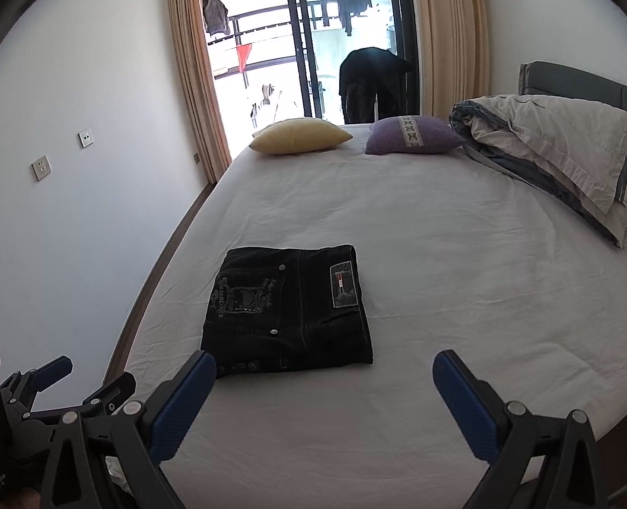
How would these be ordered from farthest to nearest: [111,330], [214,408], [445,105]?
[445,105], [111,330], [214,408]

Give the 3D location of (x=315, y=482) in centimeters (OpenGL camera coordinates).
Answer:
(0.0, -26.7, -22.7)

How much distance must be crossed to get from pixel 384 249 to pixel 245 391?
0.394 metres

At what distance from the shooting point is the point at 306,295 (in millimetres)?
435

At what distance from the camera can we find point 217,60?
2309 mm

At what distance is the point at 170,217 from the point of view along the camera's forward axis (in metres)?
1.678

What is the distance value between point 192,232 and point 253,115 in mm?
2560

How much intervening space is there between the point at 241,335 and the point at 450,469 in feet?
1.173

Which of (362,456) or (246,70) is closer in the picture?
(362,456)

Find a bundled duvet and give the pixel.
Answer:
(556,149)

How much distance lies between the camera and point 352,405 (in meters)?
0.306

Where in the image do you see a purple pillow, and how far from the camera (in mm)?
(414,136), 1001 mm

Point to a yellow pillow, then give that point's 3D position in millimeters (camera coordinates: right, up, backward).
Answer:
(301, 136), at (-52, 499, -1037)

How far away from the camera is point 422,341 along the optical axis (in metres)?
0.372

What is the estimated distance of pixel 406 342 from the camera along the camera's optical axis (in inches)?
14.70

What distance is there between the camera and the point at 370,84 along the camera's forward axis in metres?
1.848

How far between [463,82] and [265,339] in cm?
263.0

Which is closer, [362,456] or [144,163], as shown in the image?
[362,456]

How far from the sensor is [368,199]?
73.8 centimetres

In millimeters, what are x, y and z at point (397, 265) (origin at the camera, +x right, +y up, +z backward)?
(167, -21, -512)
